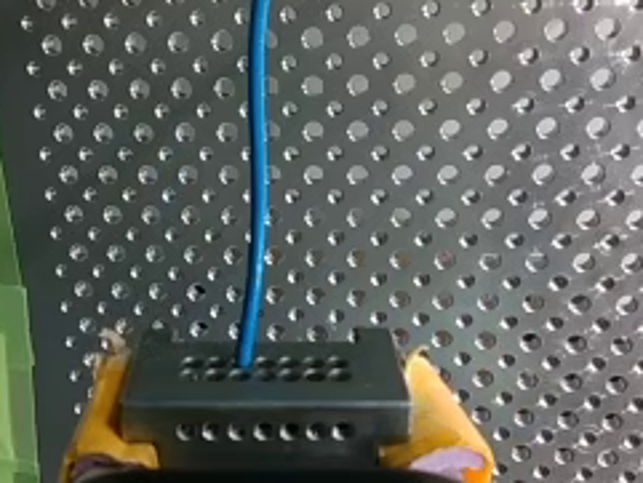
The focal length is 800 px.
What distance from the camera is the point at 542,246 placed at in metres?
0.37

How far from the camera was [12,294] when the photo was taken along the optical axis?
407mm

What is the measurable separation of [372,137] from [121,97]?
0.12 metres

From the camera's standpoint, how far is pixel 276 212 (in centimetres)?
38.2

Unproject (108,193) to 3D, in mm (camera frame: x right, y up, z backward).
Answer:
(-104, 24, -385)

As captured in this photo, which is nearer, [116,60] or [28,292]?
[116,60]

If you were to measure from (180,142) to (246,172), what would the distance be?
3.4cm

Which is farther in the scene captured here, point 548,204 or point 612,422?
point 612,422

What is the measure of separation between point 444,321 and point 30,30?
0.773 ft

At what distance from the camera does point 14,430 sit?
43.4cm

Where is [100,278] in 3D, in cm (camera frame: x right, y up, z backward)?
(-11.2, -1.9, -39.9)

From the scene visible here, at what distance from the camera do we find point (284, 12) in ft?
1.15

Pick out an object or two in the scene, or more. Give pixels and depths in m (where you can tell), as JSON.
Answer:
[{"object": "blue cable", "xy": [257, 174]}, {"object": "dark connector", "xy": [268, 388]}, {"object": "perforated table", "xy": [550, 201], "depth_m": 0.366}]

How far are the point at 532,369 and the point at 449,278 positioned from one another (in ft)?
0.20

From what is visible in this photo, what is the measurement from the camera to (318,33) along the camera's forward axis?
353 millimetres

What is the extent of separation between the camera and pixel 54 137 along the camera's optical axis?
0.38 metres

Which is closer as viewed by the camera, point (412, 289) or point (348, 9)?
point (348, 9)

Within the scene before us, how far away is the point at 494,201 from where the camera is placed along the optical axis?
36.8 cm
